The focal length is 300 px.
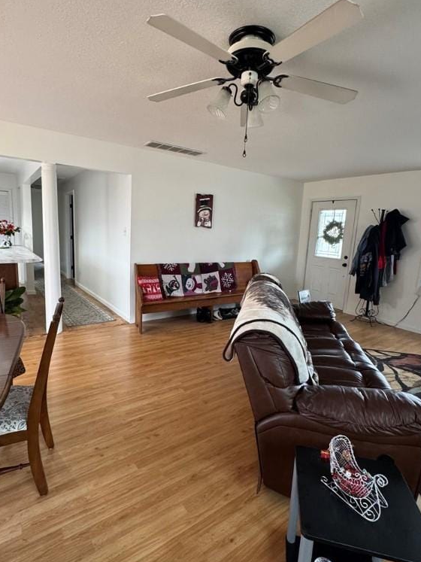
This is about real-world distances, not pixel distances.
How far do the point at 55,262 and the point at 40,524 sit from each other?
2886 mm

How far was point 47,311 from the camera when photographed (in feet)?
12.3

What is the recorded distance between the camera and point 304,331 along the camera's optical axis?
119 inches

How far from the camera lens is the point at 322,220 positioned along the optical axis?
5.89 m

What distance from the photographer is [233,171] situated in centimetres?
501

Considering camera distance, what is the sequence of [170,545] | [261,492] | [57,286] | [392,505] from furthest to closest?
[57,286] → [261,492] → [170,545] → [392,505]

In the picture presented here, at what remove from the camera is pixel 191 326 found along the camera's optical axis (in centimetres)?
446

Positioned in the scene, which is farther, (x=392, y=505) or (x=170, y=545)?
(x=170, y=545)

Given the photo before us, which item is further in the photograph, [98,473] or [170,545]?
[98,473]

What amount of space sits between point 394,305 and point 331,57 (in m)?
4.16

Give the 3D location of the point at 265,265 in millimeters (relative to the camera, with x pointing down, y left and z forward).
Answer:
(-307, -1053, 5842)

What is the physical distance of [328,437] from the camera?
1.42 meters

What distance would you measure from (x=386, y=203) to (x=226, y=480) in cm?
477

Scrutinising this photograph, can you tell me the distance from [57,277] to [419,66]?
3.93 metres

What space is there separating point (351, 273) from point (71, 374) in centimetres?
435

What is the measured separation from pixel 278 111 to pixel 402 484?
263 centimetres

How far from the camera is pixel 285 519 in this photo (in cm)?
155

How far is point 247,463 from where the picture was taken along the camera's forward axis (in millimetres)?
1907

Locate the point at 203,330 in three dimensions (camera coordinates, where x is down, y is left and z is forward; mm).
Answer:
(706, 103, 4303)

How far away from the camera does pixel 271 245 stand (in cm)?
585

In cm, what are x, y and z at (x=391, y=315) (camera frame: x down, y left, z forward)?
(56, -293, 490)

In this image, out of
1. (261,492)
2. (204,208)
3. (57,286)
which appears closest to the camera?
(261,492)

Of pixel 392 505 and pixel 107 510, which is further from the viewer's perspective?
pixel 107 510
